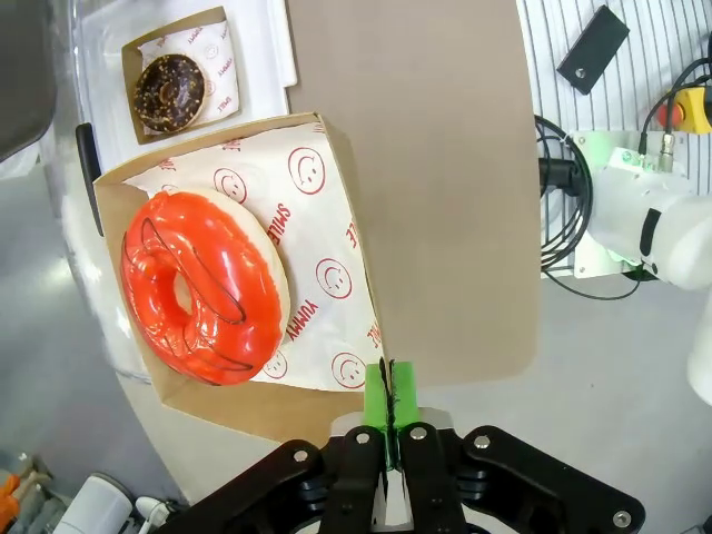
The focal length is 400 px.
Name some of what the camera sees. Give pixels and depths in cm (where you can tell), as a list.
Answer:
- red donut (201, 287): 14.2 cm
- box (235, 411)

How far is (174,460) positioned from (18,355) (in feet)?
4.135

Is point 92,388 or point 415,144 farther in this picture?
point 92,388

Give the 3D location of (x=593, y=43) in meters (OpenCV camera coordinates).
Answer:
(0.356, -0.342, 0.457)

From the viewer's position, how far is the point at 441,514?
0.232 ft

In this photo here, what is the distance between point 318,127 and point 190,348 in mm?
100

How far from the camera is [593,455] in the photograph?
54.10 inches

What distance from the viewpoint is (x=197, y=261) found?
0.457 feet

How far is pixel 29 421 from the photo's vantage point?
2162 mm

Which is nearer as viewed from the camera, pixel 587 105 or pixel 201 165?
pixel 201 165

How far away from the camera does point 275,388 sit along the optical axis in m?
0.205

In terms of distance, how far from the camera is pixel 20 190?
57.82 inches

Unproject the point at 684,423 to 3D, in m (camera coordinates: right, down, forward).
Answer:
(1.506, 0.687, 1.301)

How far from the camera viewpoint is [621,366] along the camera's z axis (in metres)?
1.169

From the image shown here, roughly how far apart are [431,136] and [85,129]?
34.1cm

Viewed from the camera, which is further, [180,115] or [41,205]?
[41,205]

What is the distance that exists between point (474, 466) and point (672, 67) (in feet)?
2.400

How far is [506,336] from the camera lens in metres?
0.508
